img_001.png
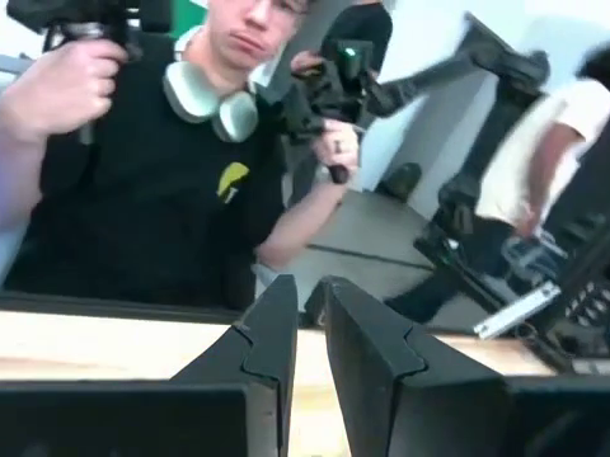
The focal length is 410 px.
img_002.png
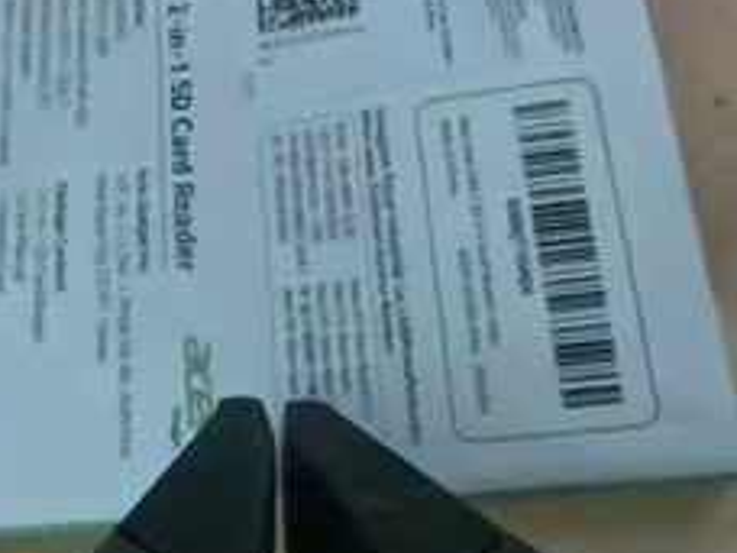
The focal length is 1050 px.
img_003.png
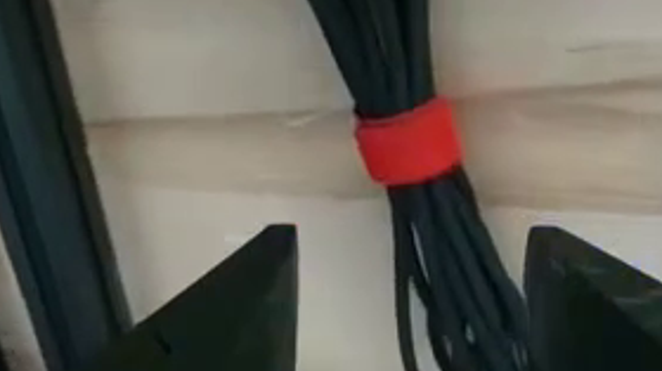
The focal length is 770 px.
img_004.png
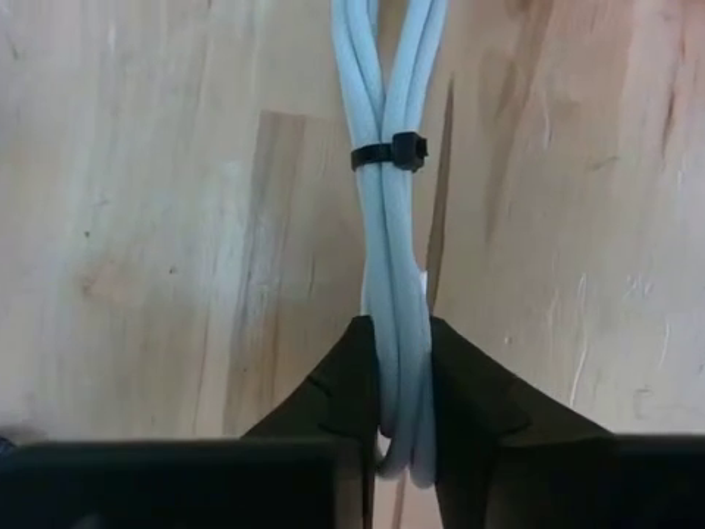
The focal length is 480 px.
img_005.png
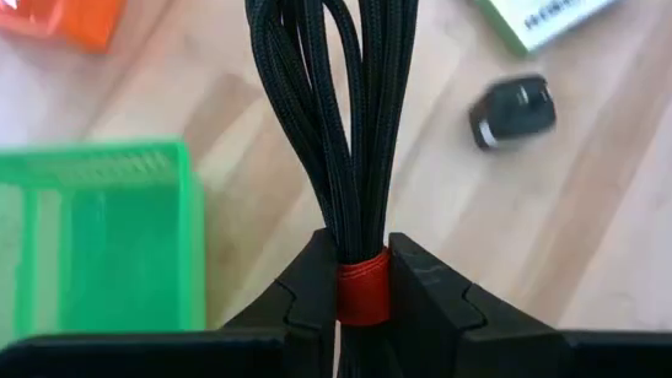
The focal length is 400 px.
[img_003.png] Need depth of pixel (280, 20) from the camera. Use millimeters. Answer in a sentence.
The camera is separated from pixel (280, 20) by 183 millimeters.
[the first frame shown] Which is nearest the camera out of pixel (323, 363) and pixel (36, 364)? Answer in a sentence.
Comparing pixel (323, 363) and pixel (36, 364), the smaller distance from the camera belongs to pixel (36, 364).
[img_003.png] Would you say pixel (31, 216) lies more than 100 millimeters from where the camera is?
Yes
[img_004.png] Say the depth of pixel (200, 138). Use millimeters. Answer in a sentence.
From where the picture was taken, pixel (200, 138) is about 111 millimeters away.
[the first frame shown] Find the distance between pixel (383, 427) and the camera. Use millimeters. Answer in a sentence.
The estimated depth of pixel (383, 427) from the camera is 67 millimeters.
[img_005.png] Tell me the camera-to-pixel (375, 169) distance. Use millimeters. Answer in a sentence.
The depth of pixel (375, 169) is 94 millimeters.
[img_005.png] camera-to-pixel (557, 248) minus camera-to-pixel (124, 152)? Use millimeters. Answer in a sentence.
Pixel (557, 248) sits deeper in the scene than pixel (124, 152), by 46 millimeters.
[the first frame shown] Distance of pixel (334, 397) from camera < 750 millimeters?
Yes
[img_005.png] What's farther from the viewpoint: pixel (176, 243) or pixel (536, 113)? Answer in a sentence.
Ranking pixel (176, 243) and pixel (536, 113) by depth, the farther comes out as pixel (176, 243).
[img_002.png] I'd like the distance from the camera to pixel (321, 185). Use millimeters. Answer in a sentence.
The camera is separated from pixel (321, 185) by 120 millimeters.
